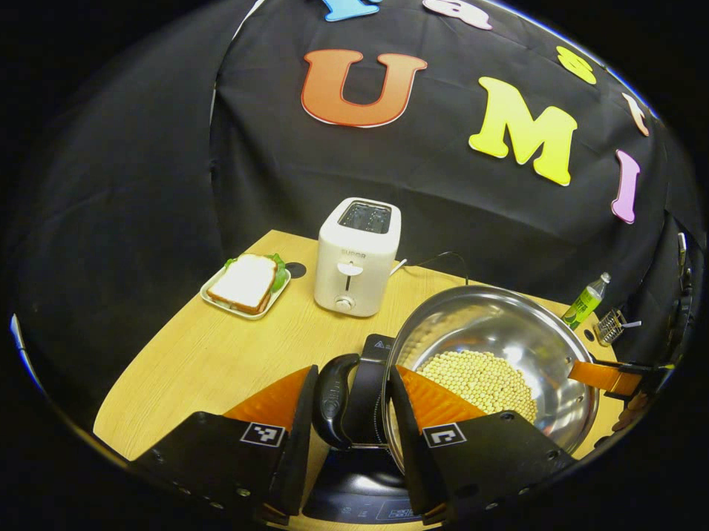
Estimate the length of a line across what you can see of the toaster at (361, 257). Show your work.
Real size ≈ 11.4 cm
Edge pixels: (317, 247), (392, 265)
Size in pixels = sqrt((392 - 317)^2 + (265 - 247)^2) = 77 px
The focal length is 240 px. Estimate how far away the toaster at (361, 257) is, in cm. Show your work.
Distance from the camera = focal length * real size / size in pixels = 240 * 11.4 / 77 = 35.5 cm
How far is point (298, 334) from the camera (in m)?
0.349
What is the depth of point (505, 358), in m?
0.225
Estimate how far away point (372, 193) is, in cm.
58.3
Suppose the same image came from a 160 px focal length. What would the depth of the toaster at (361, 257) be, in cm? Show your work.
Distance from the camera = focal length * real size / size in pixels = 160 * 11.4 / 77 = 23.7 cm
